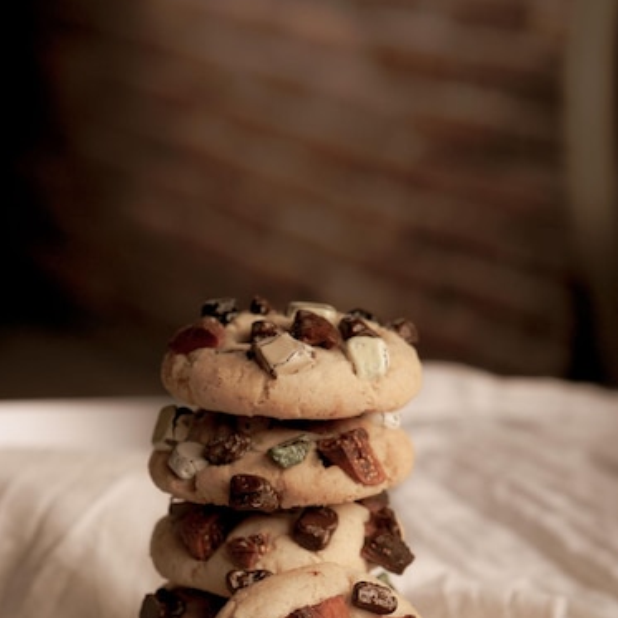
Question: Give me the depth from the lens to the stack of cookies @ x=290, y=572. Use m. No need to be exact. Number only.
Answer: 0.61

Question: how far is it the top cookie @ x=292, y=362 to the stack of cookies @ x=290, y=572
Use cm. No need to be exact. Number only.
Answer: 6

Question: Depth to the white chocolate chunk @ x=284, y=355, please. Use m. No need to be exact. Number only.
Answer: 0.60

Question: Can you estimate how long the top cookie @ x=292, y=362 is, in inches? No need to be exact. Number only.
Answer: 3

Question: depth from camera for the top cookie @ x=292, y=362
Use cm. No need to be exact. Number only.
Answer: 60

